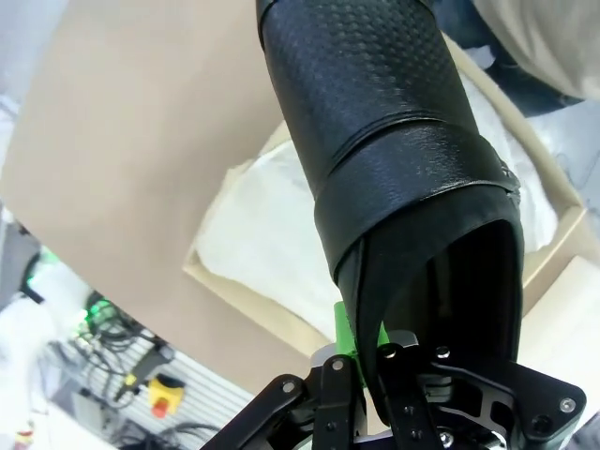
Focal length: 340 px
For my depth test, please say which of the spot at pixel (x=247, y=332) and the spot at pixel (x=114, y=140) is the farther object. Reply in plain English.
The spot at pixel (x=247, y=332) is deeper.
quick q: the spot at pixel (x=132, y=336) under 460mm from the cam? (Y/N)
N
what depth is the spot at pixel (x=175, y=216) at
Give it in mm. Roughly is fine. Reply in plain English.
That's 472mm.
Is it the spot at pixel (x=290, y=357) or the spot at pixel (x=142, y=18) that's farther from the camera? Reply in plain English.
The spot at pixel (x=290, y=357), I'd say.
